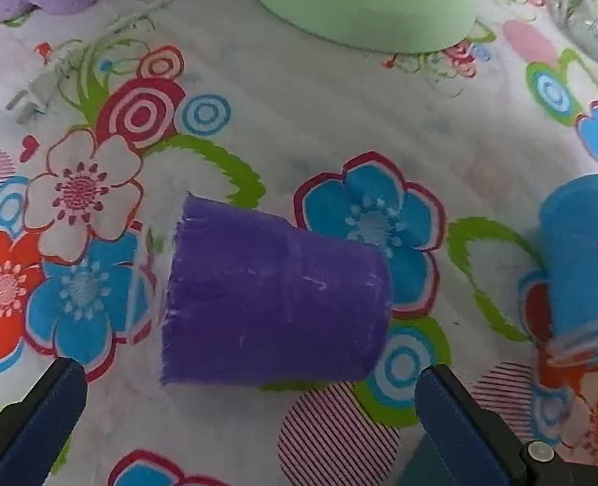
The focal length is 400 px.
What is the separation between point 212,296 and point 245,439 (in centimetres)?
8.5

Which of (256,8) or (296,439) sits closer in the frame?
(296,439)

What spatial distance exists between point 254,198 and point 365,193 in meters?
0.055

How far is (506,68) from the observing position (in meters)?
0.235

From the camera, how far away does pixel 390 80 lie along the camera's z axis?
0.715ft

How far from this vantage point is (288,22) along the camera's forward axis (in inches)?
8.94

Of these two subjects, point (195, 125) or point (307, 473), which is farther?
point (195, 125)

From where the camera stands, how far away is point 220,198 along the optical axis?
0.609 ft

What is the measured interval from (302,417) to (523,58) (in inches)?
11.22

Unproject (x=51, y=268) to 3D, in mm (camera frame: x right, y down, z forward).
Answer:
(-121, 13, 167)

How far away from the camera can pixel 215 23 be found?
8.75 inches

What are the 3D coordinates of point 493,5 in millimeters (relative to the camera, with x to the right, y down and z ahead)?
(171, -196, 260)

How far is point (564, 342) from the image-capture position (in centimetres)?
14.5

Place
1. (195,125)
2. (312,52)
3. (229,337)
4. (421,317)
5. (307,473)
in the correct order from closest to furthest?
(229,337), (307,473), (421,317), (195,125), (312,52)

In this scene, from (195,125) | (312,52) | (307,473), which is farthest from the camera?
(312,52)

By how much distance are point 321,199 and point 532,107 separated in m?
0.171

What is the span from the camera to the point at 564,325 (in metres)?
0.149

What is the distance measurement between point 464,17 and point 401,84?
9.5 cm

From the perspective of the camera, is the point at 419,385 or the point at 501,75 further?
the point at 501,75

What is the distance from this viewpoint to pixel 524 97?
0.228 metres

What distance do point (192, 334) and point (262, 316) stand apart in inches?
0.81

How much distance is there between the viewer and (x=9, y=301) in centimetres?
16.0

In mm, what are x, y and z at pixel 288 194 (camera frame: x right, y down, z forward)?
(-5, -23, 189)
